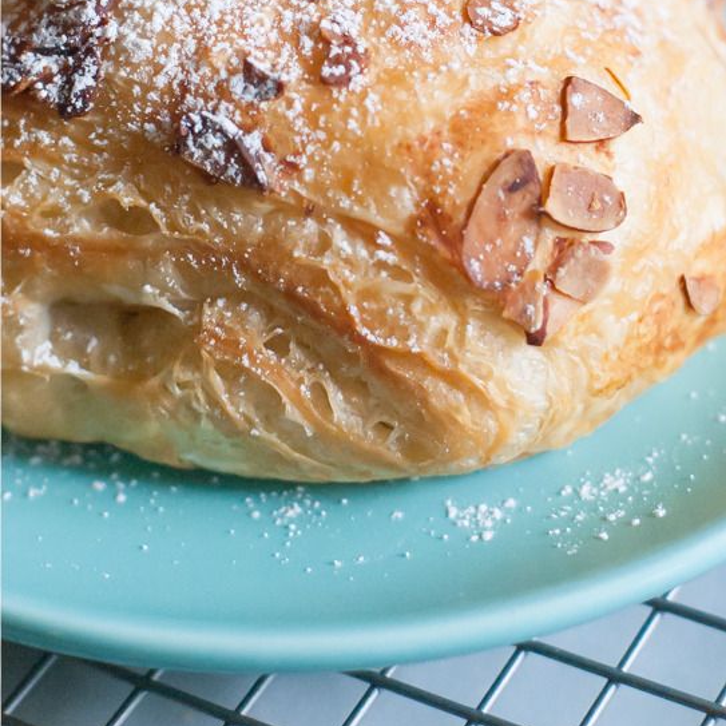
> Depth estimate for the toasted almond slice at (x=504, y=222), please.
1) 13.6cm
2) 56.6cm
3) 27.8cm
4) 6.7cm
3
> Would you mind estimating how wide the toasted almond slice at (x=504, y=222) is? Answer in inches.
0.3in
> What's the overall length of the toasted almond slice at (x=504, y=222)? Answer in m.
0.017m
